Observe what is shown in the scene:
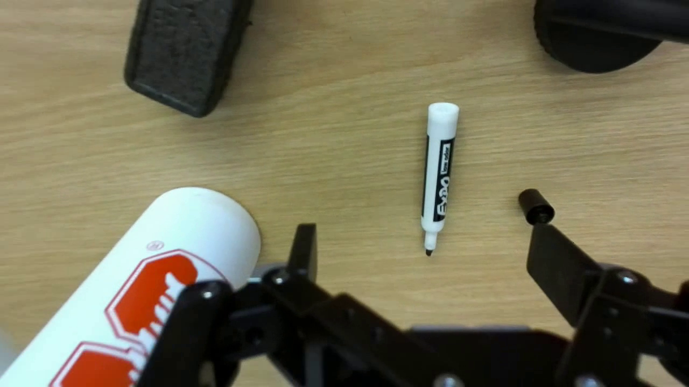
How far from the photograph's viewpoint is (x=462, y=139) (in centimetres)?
25.9

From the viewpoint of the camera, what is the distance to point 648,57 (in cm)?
22.8

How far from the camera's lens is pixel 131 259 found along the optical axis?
0.719 feet

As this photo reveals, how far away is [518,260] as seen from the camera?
31.0cm

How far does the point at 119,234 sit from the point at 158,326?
0.15m

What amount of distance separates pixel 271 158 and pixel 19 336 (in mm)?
328

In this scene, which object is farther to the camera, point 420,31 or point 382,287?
point 382,287

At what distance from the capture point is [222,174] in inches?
11.07

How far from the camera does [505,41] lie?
22.7 centimetres

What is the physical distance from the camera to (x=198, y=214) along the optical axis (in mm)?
264

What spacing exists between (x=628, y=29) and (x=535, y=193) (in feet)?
0.41

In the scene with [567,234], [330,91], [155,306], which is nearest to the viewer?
[155,306]

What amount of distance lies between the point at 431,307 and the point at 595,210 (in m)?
0.15

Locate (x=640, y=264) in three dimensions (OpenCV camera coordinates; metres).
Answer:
(0.228, 0.054, 0.307)

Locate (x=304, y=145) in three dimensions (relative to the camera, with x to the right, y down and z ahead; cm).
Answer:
(-2.8, -3.3, 26.7)

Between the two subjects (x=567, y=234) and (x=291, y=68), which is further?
(x=567, y=234)

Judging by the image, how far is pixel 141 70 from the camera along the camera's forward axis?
0.22 metres

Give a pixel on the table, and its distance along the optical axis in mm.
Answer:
(345, 156), 269 mm
